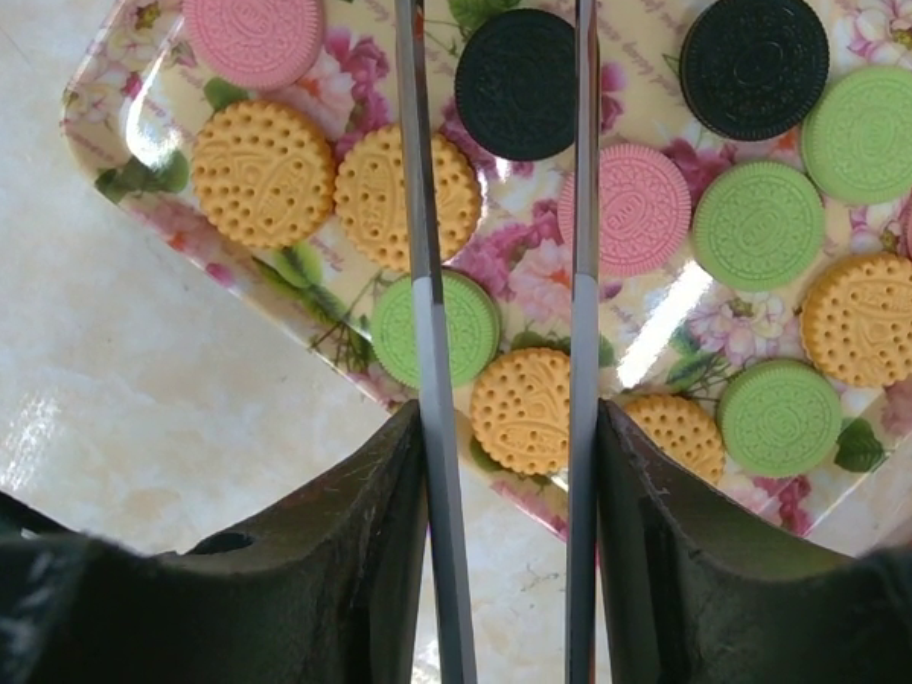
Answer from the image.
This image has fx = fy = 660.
**Question:** If the gripper heads right from where it is now, is it moving away from the orange cookie at [369, 182]? Reply YES or NO.
**Answer:** YES.

**Question:** Is a rightward move of the pink cookie at [251, 9] required to bring it in line with the stationary gripper? Reply YES or NO.
**Answer:** YES.

**Question:** Could you check whether the gripper is right or left of the black cookie at [754, 52] in this image?
**Answer:** Left.

**Question:** Relative to where the floral tray at [687, 329] is in the frame, is the orange cookie at [369, 182] up or down?
**Answer:** Up.

**Question:** to line up with the floral tray at [687, 329], should the gripper go left or right?
**Answer:** Right.

